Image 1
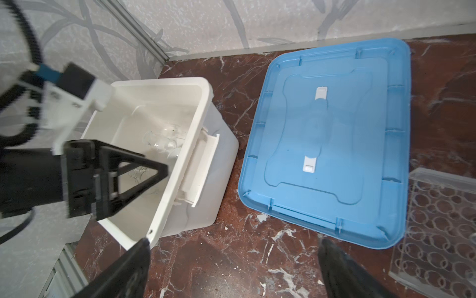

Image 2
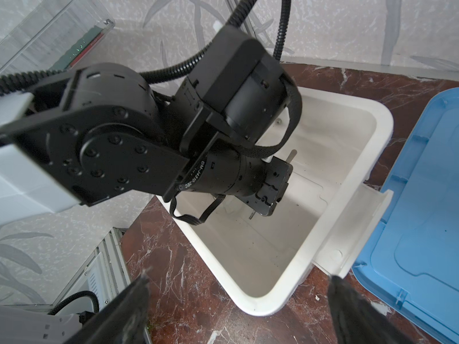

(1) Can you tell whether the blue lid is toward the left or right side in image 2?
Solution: right
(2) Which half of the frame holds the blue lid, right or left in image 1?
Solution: right
